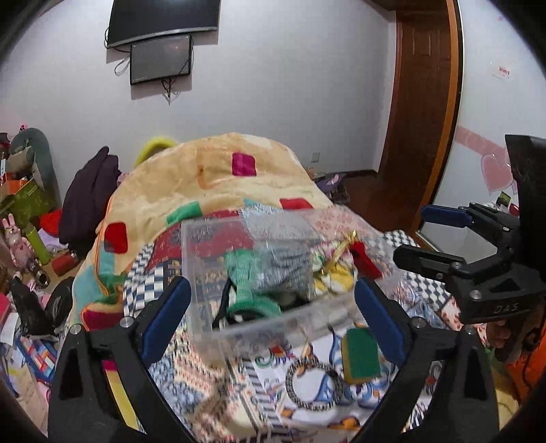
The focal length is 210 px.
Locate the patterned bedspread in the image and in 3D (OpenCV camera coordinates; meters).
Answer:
(212,385), at (-0.061, 0.164, 0.153)

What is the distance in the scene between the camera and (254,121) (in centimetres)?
142.6

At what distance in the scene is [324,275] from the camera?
23.4 centimetres

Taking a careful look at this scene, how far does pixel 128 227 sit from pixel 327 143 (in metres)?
1.755

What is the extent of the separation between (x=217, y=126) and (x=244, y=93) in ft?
1.006

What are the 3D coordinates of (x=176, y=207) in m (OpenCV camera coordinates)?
(-0.268, -0.036, 0.538)

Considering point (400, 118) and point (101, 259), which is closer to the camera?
point (101, 259)

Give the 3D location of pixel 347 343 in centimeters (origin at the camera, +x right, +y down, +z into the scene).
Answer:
(7.7, 12.7, 17.9)

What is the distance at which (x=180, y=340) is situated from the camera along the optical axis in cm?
19.1

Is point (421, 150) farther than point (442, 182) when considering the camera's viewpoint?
Yes

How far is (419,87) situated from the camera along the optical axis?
4.251 ft

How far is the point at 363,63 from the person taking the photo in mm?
1425

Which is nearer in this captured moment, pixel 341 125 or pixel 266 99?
pixel 266 99

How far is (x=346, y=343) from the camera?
18.2cm

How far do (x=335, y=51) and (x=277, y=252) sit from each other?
73.95 inches

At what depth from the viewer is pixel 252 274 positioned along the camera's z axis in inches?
8.02

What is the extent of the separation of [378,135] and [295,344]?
238.2 cm

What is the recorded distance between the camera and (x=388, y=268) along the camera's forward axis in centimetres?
24.9

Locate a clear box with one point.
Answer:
[273, 317]
